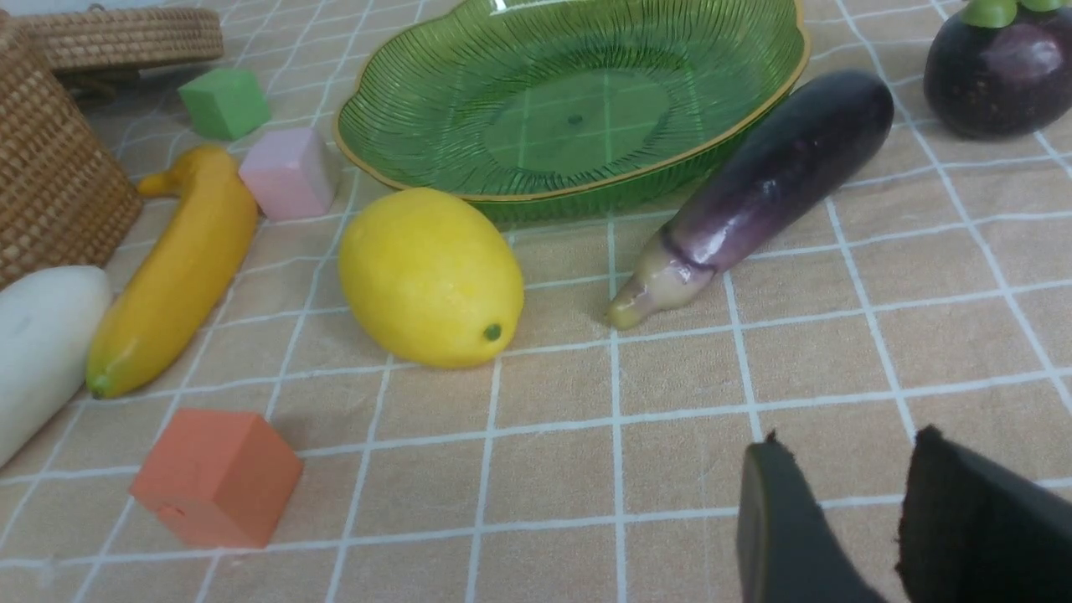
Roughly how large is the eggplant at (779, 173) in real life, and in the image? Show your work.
True span ≈ 15.5 cm
Opposite edges: (614, 321), (882, 81)
Apparent span = √((882 − 614)² + (321 − 81)²) = 360 px
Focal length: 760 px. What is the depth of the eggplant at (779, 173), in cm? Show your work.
Depth = focal length × true span ÷ apparent span = 760 × 15.5 ÷ 360 = 32.7 cm
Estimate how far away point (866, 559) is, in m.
0.222
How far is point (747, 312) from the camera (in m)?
0.300
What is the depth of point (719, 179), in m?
0.307
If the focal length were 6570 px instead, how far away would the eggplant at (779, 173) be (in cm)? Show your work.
Depth = focal length × true span ÷ apparent span = 6570 × 15.5 ÷ 360 = 282.9 cm
